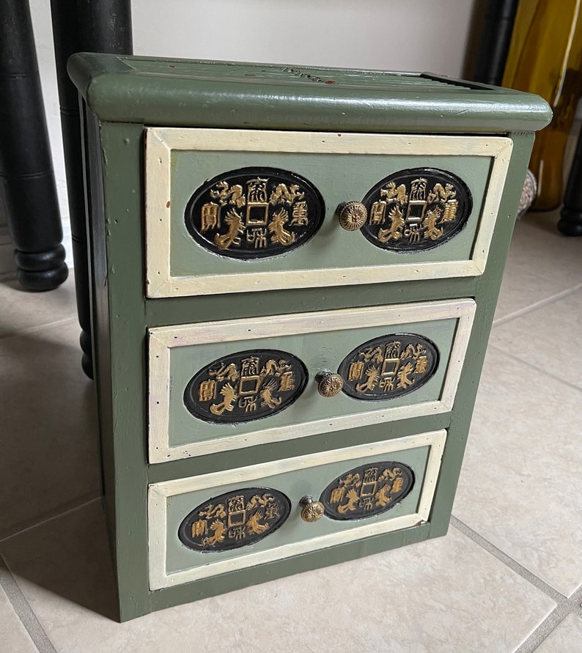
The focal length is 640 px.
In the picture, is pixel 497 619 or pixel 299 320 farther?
pixel 497 619

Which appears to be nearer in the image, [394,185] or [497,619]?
[394,185]

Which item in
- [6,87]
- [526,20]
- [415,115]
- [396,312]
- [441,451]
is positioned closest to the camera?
[415,115]

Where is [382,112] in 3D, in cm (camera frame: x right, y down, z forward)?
(8, -19, 55)

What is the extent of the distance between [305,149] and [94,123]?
0.18m

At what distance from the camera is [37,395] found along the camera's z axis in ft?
3.63

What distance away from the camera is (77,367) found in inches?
46.9

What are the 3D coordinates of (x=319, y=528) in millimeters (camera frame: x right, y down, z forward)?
(35, 249, 784)

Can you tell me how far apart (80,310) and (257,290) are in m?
0.61

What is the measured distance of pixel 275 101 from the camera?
0.52m

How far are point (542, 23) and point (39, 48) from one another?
1.45 metres

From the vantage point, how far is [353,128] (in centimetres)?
56

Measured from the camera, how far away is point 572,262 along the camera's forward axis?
1.90 metres

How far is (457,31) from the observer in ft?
6.50

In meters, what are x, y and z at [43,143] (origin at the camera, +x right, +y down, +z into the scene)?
(-0.49, -0.36, 1.26)

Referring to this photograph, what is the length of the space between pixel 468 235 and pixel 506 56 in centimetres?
163

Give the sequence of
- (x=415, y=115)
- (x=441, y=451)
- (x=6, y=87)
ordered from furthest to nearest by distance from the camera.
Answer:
(x=6, y=87) → (x=441, y=451) → (x=415, y=115)

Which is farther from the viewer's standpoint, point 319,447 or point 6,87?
point 6,87

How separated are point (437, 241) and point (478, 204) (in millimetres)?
55

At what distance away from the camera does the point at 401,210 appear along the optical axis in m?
0.61

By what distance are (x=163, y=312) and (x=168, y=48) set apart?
43.3 inches

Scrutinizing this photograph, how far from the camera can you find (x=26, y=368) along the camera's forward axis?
1.18m

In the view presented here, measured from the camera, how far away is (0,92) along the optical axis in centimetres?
118
